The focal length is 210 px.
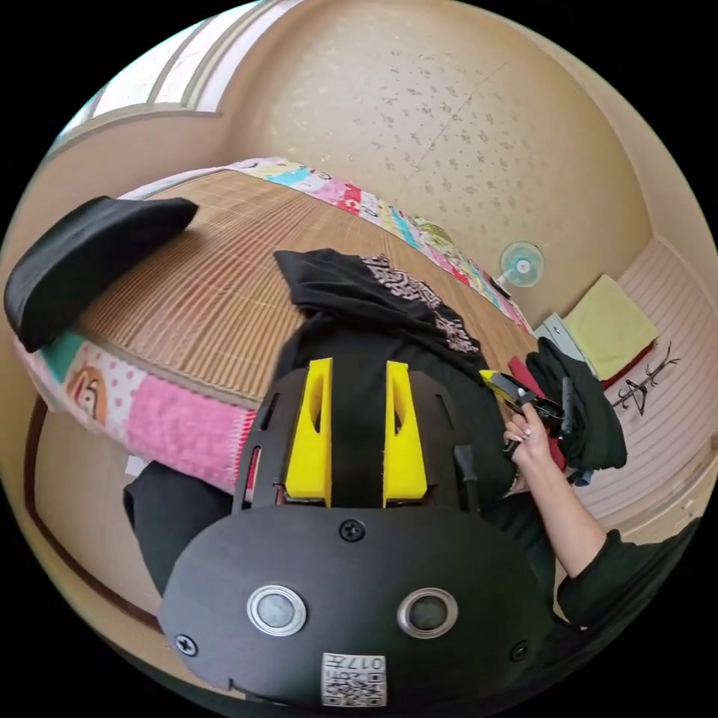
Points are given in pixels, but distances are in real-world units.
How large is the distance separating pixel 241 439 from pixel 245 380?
62mm

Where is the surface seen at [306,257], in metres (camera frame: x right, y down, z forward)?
(-0.105, -0.196, 0.345)

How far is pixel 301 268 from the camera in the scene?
0.299 meters

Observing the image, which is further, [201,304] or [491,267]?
[491,267]

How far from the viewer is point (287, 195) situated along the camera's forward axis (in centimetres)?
56.7

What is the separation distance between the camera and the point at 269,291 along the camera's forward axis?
286 millimetres

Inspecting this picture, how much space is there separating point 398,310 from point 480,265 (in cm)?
174.2

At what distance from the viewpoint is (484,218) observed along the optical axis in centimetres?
126.3

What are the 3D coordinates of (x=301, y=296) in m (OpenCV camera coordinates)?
(-0.089, -0.098, 0.283)

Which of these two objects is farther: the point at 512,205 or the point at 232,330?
the point at 512,205

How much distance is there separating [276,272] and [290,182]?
0.781 meters

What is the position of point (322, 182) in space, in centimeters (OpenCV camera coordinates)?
(-23.3, -103.8, 91.2)

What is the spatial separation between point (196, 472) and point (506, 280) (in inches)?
80.69

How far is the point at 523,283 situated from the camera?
133.3 cm

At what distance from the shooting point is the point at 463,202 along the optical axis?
1.201 metres

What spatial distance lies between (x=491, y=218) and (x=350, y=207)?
1.277 m

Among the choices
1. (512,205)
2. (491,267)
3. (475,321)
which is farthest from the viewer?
(491,267)

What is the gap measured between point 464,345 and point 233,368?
1.501ft

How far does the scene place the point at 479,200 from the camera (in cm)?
115.9

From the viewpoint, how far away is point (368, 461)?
0.210 meters

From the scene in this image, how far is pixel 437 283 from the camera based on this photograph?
2.272 feet

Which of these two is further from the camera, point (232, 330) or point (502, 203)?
point (502, 203)

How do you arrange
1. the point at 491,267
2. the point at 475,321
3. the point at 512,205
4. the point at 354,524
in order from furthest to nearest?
the point at 491,267 → the point at 512,205 → the point at 475,321 → the point at 354,524
